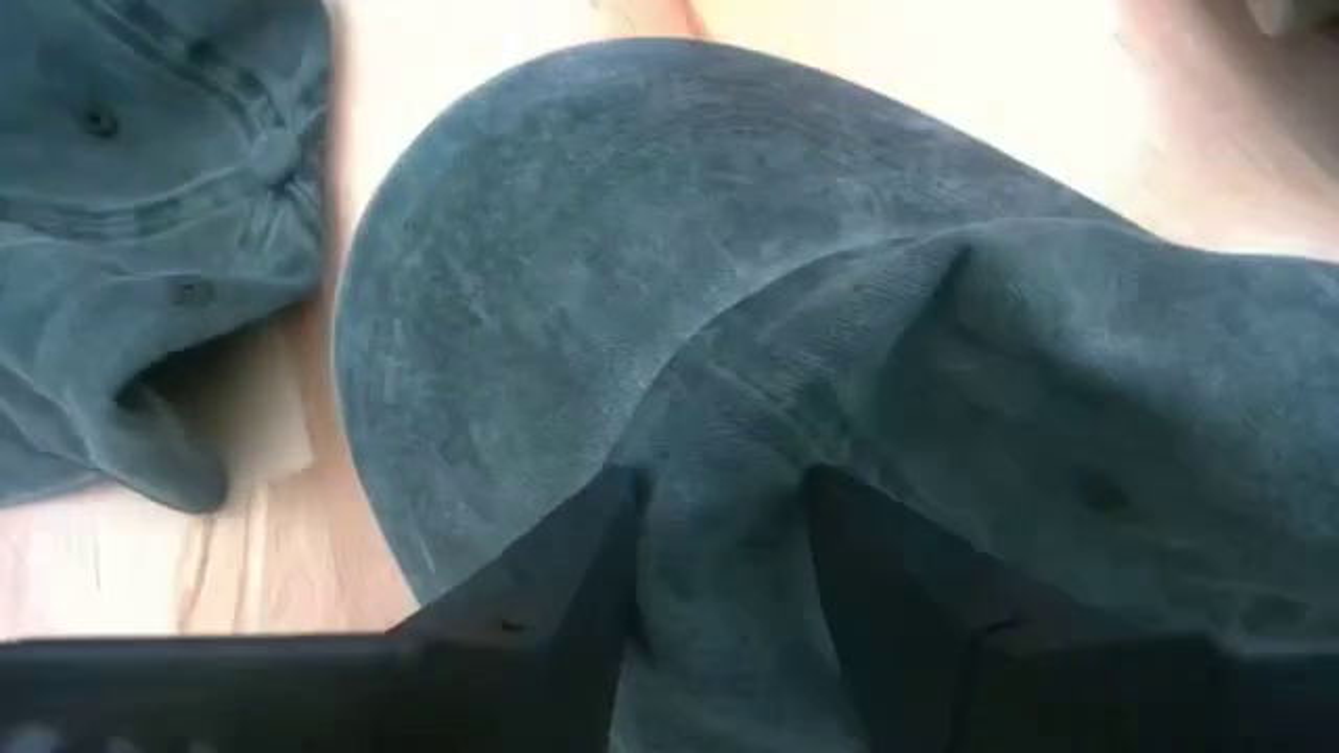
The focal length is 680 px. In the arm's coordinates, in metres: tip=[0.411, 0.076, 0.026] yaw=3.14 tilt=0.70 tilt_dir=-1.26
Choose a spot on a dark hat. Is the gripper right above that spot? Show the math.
Dark hat: at (708, 279)
Spot straight below the gripper: (732, 494)
Offset right in the image: about -0.003 m
Offset up in the image: about 0.037 m
Image right, in the arm's axes = (cos(yaw), sin(yaw)) = (cos(3.14), sin(3.14)) = (-1.000, 0.002)
Image up, in the arm's axes = (-sin(yaw), cos(yaw)) = (-0.002, -1.000)
Move = offset right * image right + offset up * image up = -0.003 * (-1.000, 0.002) + 0.037 * (-0.002, -1.000) = (0.003, -0.037) m
New position = tip + move = (0.411, 0.076) + (0.003, -0.037) = (0.414, 0.039) m
Length of the move = sqrt(0.003^2 + (-0.037)^2) = 0.037 m
Lined up (within 0.02 m)? 0.037 >= 0.02, so no
